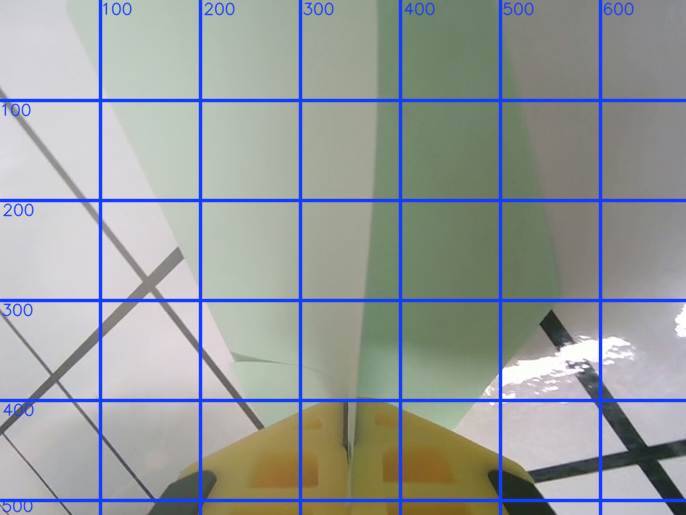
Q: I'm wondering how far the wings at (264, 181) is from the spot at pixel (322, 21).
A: 38 mm
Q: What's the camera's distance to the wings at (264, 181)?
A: 108 mm
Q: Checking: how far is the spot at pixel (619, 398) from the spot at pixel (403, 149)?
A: 69 mm
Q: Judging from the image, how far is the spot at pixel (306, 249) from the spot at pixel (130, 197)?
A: 60 mm
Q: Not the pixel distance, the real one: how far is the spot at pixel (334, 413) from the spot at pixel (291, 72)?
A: 71 mm
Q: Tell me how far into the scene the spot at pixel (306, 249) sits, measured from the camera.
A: 110 mm
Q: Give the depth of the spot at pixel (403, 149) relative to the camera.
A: 90 mm
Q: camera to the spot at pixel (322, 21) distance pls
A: 88 mm
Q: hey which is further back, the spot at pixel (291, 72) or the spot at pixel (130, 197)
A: the spot at pixel (130, 197)
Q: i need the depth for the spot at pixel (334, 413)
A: 81 mm
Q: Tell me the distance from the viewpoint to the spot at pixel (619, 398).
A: 91 mm
